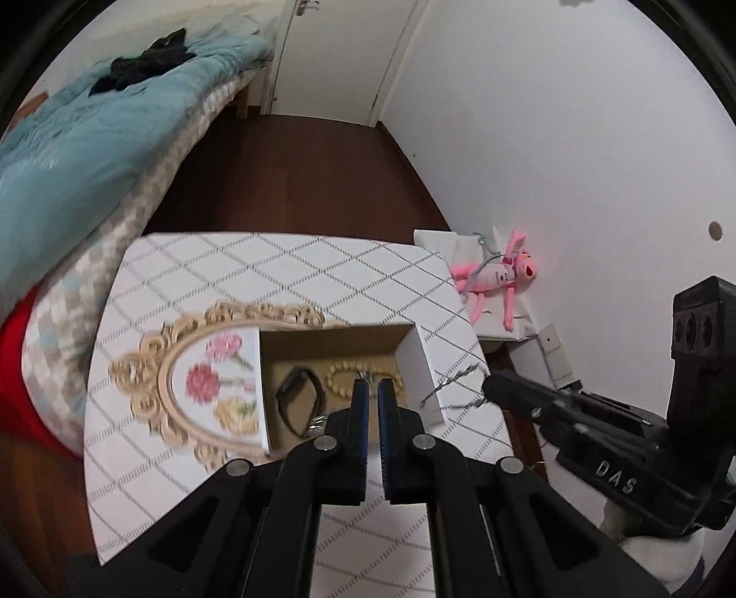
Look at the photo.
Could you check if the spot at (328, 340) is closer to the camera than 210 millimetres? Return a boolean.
False
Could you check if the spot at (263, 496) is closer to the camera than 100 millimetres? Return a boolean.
True
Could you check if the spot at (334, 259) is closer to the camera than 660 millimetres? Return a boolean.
True
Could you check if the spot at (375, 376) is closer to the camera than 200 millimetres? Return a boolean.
False
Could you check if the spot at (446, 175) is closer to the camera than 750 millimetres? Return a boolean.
False
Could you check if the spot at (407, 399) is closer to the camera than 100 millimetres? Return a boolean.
False
